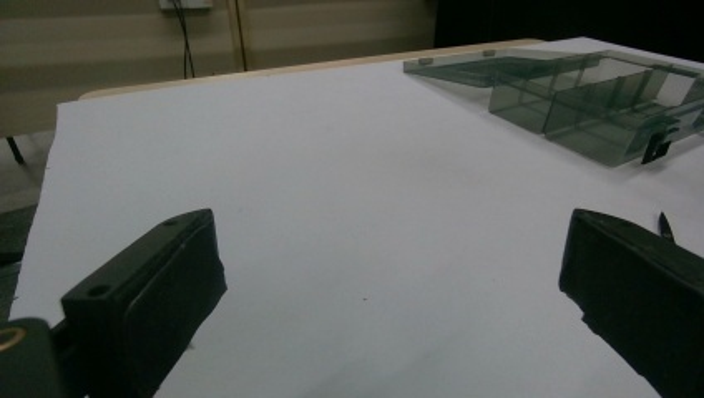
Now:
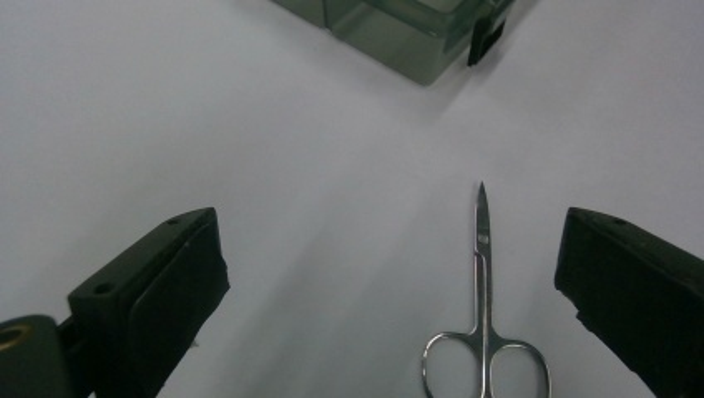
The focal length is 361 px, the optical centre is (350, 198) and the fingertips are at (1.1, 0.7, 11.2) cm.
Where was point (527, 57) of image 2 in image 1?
[688, 170]
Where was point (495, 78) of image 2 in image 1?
[663, 174]
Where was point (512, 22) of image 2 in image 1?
[676, 151]
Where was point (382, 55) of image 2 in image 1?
[582, 149]
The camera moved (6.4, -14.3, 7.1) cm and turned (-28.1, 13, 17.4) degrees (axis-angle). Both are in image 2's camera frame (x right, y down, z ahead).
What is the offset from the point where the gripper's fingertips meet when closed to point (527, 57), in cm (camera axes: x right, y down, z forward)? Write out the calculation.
Match in image 1: (688, 170)
Lens distortion: small
With the camera's turn undone = (688, 170) rotated by (28.1, -13, -17.4) degrees = (566, -109)
Parallax in y = -109 - 57 = -166 px
Pixels from centre = -109 - 198 = -307 px
Depth = (focal length × move down - pixels from centre × move ahead) / parallax = (361 × (-14.3) - (-307) × 7.1) / (-166) = (-5162.3 - (-2179.7)) / (-166) = -2982.6 / (-166) = 18.0 cm
Right of the camera = (x - centre x) × depth / focal length = (527 - 350) × 18.0 / 361 = 8.8 cm
Down from the camera = (y - centre y) × depth / focal length = (57 - 198) × 18.0 / 361 = -7.0 cm
Offset = (right, down, depth) - fingertips = (8.8, -7.0, 18.0) - (1.1, 0.7, 11.2) = (7.7, -7.7, 6.8) cm
Would the fingertips close on that exact spot? no
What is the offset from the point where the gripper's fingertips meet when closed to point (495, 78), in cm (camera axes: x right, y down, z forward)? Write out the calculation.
Match in image 1: (663, 174)
Lens distortion: small
With the camera's turn undone = (663, 174) rotated by (28.1, -13, -17.4) degrees = (543, -97)
Parallax in y = -97 - 78 = -175 px
Pixels from centre = -97 - 198 = -295 px
Depth = (focal length × move down - pixels from centre × move ahead) / parallax = (361 × (-14.3) - (-295) × 7.1) / (-175) = (-5162.3 - (-2094.5)) / (-175) = -3067.8 / (-175) = 17.5 cm
Right of the camera = (x - centre x) × depth / focal length = (495 - 350) × 17.5 / 361 = 7.0 cm
Down from the camera = (y - centre y) × depth / focal length = (78 - 198) × 17.5 / 361 = -5.8 cm
Offset = (right, down, depth) - fingertips = (7.0, -5.8, 17.5) - (1.1, 0.7, 11.2) = (5.9, -6.5, 6.3) cm
Would the fingertips close on that exact spot? no
